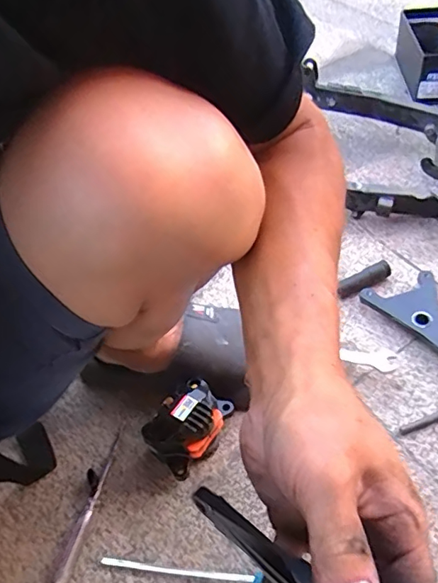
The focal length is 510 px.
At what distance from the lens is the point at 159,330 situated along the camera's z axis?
338mm

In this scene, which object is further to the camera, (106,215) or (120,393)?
(120,393)

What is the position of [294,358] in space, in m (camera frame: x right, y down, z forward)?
(0.037, 0.033, 0.242)

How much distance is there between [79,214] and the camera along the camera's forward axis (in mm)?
226

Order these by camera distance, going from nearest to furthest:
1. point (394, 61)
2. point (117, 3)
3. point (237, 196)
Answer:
1. point (117, 3)
2. point (237, 196)
3. point (394, 61)

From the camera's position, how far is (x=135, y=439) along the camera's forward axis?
22.21 inches

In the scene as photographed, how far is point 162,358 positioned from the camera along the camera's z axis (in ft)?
1.810

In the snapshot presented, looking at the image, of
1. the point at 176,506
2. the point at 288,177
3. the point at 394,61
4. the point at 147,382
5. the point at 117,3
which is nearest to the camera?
the point at 117,3

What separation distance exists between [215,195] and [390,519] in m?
0.164

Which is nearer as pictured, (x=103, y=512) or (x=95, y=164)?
(x=95, y=164)

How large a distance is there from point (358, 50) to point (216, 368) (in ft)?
2.664

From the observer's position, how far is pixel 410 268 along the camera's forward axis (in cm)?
65.7

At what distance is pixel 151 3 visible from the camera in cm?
22.2

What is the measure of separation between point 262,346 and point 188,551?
312 mm

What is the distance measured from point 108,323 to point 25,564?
0.340 m

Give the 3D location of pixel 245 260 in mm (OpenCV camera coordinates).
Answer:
(17, -18, 309)

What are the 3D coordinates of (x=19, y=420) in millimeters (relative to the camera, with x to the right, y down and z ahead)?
(-166, 109, 440)

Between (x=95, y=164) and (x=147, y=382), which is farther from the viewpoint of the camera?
(x=147, y=382)

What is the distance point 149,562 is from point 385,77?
90.4cm

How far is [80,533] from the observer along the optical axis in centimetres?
49.8

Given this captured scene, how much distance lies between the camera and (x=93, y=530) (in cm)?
50.5

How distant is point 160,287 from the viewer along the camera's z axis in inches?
10.71

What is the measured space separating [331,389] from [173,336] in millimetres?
340
